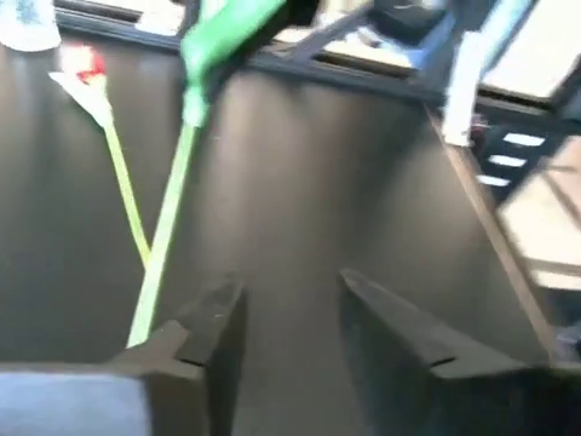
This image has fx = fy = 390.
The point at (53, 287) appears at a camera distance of 26 cm.
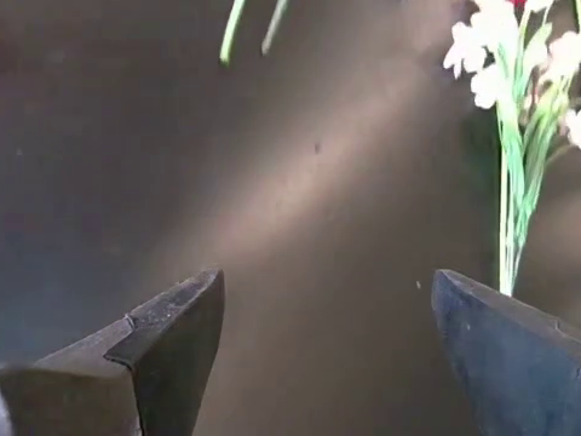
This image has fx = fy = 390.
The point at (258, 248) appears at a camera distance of 23 cm.
